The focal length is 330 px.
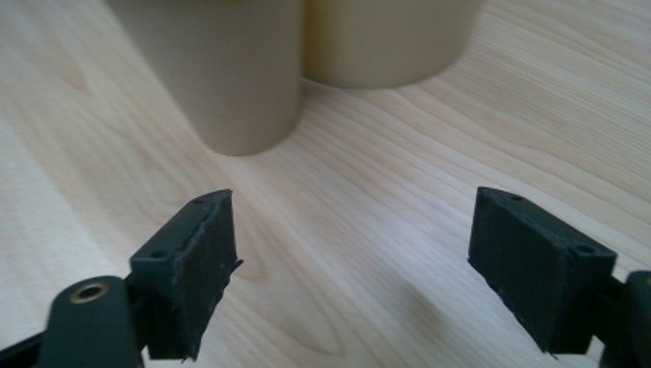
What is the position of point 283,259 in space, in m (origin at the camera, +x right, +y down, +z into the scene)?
(-0.016, 0.030, 0.130)

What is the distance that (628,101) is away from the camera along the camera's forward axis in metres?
0.172

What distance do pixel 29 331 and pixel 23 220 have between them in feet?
0.169

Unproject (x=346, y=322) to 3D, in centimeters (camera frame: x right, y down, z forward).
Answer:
(0.8, 4.9, 11.8)

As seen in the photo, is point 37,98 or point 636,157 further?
point 37,98

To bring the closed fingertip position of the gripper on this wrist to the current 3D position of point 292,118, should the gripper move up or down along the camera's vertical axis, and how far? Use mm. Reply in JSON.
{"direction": "up", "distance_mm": 38}

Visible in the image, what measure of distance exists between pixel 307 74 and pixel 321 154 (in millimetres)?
53

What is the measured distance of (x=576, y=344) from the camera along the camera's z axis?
0.210 feet

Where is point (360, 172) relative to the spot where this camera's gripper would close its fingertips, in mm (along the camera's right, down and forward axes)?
(7, -12, 40)

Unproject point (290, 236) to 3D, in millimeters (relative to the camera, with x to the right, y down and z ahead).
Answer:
(-14, 22, 136)

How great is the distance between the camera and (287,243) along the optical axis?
0.441 ft

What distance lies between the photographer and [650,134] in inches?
6.31

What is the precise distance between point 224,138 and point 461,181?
10.7 centimetres

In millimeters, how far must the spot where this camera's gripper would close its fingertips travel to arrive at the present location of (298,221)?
35

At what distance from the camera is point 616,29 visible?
20.4 cm

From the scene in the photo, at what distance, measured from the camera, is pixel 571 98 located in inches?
6.86

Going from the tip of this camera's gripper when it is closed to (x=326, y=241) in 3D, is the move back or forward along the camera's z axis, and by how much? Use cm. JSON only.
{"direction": "forward", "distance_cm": 2.2}

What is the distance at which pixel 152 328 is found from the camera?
0.201 feet

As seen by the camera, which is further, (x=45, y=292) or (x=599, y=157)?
(x=599, y=157)

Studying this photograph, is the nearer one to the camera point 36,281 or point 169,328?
point 169,328

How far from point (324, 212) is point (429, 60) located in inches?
3.96

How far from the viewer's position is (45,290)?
125 millimetres

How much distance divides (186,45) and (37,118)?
12.9 cm

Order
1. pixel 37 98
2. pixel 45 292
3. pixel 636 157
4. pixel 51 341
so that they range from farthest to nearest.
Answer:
pixel 37 98
pixel 636 157
pixel 45 292
pixel 51 341

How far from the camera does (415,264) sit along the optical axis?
0.129 metres

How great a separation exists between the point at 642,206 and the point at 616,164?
0.021m

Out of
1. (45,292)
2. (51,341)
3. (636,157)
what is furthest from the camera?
(636,157)
